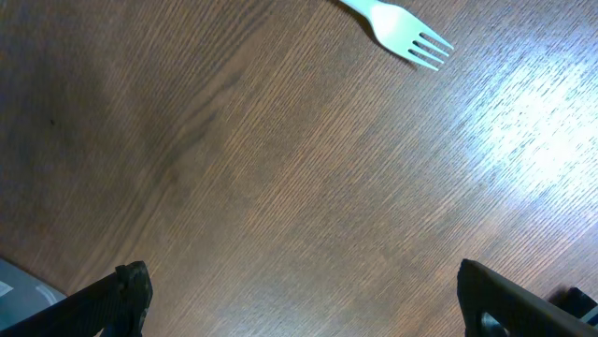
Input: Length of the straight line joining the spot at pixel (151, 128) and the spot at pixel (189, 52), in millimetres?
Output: 66 mm
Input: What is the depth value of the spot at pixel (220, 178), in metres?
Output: 0.243 m
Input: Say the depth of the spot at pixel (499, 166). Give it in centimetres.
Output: 22.7 cm
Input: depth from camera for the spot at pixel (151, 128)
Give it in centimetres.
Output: 23.7 cm
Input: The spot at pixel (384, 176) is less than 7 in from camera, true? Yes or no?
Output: no
